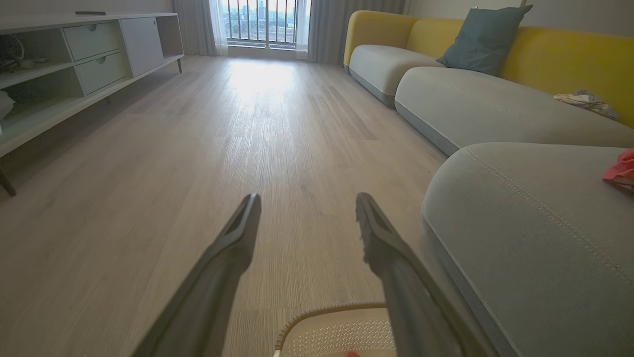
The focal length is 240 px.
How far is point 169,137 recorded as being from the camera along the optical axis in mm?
1190

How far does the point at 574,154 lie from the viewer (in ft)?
1.739

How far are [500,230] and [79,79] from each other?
5.078 ft

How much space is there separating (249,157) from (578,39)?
5.614 feet

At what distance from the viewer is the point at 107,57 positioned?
45.83 inches

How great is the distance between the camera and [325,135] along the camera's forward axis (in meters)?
1.365

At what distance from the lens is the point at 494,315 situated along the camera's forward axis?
0.459m

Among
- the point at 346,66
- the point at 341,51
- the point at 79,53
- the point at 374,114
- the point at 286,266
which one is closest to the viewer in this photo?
the point at 286,266

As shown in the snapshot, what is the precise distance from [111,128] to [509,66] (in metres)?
2.298

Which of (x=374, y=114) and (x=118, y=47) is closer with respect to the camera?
(x=118, y=47)

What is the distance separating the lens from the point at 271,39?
3341 mm

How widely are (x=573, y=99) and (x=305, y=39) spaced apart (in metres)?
3.075

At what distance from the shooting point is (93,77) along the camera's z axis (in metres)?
1.084

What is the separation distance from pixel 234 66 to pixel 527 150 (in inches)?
108.97

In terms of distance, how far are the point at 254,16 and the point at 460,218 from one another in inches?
140.08

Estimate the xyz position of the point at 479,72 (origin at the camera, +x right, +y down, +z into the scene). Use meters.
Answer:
(1.044, -0.635, 1.512)

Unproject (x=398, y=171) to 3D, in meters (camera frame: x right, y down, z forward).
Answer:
(0.384, -0.001, 1.111)

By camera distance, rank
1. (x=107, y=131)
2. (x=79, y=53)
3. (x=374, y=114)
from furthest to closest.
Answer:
(x=374, y=114)
(x=107, y=131)
(x=79, y=53)

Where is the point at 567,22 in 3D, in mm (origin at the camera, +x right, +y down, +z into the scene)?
(1505, -893, 1337)

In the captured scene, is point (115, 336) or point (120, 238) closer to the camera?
point (115, 336)

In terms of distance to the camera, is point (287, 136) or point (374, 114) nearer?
point (287, 136)

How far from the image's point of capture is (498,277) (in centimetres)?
45.4

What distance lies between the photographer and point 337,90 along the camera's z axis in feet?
7.152
